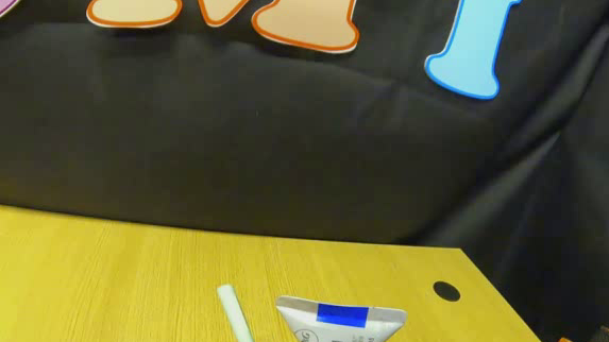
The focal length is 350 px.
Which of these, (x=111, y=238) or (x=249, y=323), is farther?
(x=111, y=238)

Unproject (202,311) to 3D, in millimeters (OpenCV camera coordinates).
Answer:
(-135, 198, 386)

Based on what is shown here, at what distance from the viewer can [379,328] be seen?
111 mm

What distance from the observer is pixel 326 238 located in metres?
0.62

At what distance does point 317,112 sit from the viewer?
19.29 inches

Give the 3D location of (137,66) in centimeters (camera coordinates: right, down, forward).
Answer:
(-22.0, -16.3, 39.2)

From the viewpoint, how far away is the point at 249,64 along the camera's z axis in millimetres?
433

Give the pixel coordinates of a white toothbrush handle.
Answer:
(240, 332)

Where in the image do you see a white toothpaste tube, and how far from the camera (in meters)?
(340,332), 0.113 meters

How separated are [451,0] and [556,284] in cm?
69.6

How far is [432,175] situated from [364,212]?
0.501 ft

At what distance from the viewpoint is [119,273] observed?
40.3 cm

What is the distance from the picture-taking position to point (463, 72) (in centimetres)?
50.5

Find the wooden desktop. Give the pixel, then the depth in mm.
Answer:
(85, 318), 312 mm

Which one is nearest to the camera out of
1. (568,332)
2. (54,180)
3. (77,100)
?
(77,100)

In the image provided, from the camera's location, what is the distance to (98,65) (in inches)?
14.67

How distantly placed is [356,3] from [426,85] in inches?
7.34

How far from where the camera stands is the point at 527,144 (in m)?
0.63

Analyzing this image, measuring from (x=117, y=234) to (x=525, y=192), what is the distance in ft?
2.74

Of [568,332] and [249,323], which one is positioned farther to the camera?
[568,332]
